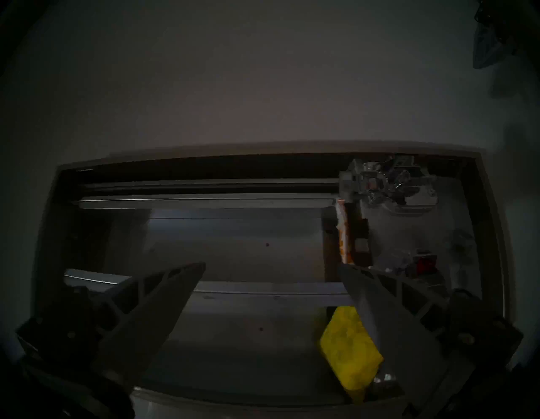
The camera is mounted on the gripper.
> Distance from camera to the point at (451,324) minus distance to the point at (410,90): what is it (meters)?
-0.295 m.
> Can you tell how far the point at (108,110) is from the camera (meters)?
0.385 m.
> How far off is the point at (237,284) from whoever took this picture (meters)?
0.228 m.
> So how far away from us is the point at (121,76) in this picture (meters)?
0.405 m.
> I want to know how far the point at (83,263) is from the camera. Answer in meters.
0.316 m.
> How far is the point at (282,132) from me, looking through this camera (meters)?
0.323 m.
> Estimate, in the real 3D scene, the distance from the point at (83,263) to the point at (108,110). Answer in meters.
0.322 m.
